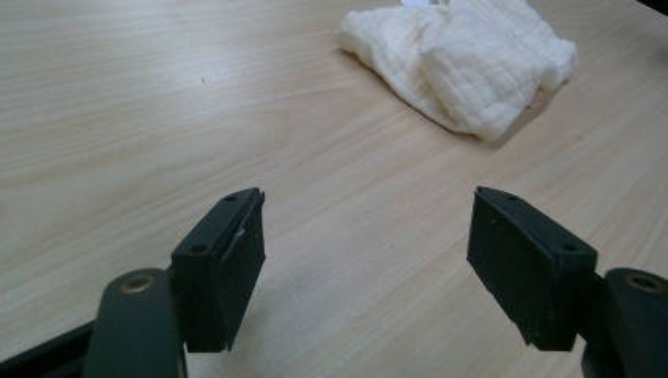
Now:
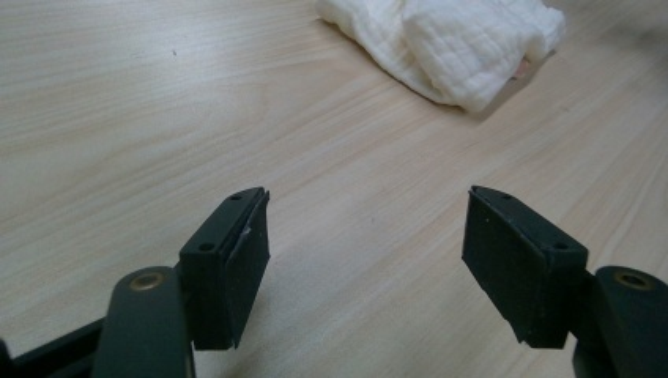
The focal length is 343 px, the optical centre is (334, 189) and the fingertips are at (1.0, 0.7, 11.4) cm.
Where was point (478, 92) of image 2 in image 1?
[493, 122]
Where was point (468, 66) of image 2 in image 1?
[484, 97]
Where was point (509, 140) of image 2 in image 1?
[524, 169]
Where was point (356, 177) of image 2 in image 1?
[374, 203]
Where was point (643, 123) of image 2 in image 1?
[659, 152]
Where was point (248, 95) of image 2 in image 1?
[272, 121]
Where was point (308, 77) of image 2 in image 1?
[328, 105]
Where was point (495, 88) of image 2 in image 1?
[510, 118]
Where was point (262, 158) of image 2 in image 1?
[284, 183]
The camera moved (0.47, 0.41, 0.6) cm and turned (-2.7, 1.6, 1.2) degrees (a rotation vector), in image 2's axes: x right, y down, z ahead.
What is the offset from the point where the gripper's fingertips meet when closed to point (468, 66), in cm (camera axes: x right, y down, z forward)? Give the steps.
Match in image 1: (484, 97)
Lens distortion: small, but the parallax is too slight for a reliable depth
Depth by eye ≈ 19.8 cm
Right of the camera = (x − centre x) × depth / focal length = (468 − 334) × 19.8 / 343 = 7.7 cm
Down from the camera = (y − centre y) × depth / focal length = (66 − 189) × 19.8 / 343 = -7.1 cm
Offset = (right, down, depth) − fingertips = (7.7, -7.1, 19.8) − (1.0, 0.7, 11.4) = (6.7, -7.8, 8.4) cm
Between the fingers? no
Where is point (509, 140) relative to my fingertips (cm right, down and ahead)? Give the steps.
Match in image 1: (524, 169)
Lens distortion: small
With the camera's turn undone = (524, 169) rotated by (2.7, -1.6, -1.2) degrees = (512, 149)
Shift in y = 149 − 140 = 9 px, too small to triangulate
Depth by eye ≈ 19.8 cm
Right of the camera = (x − centre x) × depth / focal length = (509 − 334) × 19.8 / 343 = 10.1 cm
Down from the camera = (y − centre y) × depth / focal length = (140 − 189) × 19.8 / 343 = -2.8 cm
Offset = (right, down, depth) − fingertips = (10.1, -2.8, 19.8) − (1.0, 0.7, 11.4) = (9.1, -3.5, 8.4) cm
Between the fingers? no
